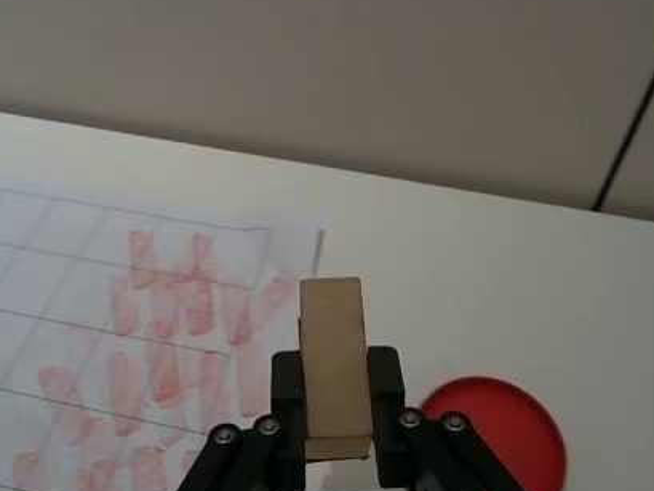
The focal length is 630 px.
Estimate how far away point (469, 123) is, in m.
0.376
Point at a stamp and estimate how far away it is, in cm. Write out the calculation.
Position in the image: (331, 362)
Edge pixels: (329, 279), (340, 459)
Span in pixels = sqrt((340 - 329)**2 + (459 - 279)**2) = 180 px
Physical span ~ 4.7 cm
Depth = focal length * physical span / span in pixels = 630 * 4.7 / 180 = 16.4 cm
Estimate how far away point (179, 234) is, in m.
0.354
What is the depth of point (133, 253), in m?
0.344
